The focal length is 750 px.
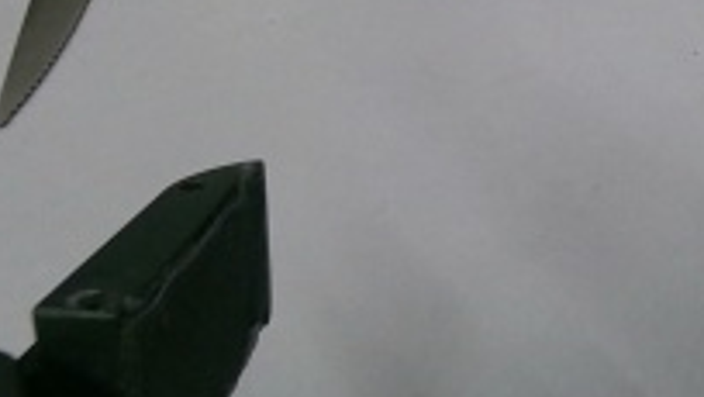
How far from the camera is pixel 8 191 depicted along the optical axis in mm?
192

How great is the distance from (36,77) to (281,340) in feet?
0.376

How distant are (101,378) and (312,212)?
101 mm

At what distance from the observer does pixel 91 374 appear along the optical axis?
6.8 centimetres

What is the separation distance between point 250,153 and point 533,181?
67 mm

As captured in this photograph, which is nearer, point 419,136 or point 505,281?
point 505,281

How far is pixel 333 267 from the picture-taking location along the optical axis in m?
0.157

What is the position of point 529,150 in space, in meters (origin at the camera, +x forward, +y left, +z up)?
(0.163, -0.040, 0.011)

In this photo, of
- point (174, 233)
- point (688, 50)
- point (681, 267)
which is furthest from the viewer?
point (688, 50)

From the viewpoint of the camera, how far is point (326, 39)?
0.658ft

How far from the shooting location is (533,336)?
13.8cm

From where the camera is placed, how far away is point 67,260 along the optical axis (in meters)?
0.175

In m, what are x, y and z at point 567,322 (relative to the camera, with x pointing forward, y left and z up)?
(0.137, -0.040, -0.023)

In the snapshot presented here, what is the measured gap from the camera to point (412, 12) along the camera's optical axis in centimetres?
20.0

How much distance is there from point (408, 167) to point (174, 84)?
0.235 ft

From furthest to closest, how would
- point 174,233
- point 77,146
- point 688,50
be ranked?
point 77,146 → point 688,50 → point 174,233

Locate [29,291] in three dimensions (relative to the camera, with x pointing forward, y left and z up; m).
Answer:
(0.172, 0.067, -0.019)

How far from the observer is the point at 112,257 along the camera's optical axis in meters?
0.076

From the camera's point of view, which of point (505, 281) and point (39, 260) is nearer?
point (505, 281)

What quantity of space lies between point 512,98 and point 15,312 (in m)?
0.117

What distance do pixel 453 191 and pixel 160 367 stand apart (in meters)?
0.100

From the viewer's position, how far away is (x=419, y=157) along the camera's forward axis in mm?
169
